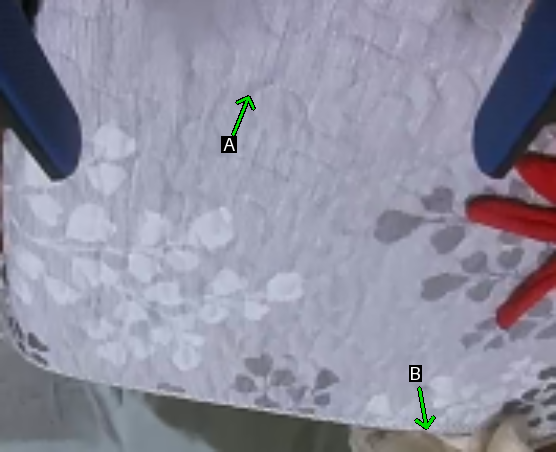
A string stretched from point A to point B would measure thirty-six centimetres.
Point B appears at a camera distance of forty-three centimetres.
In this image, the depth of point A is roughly twenty-one centimetres.
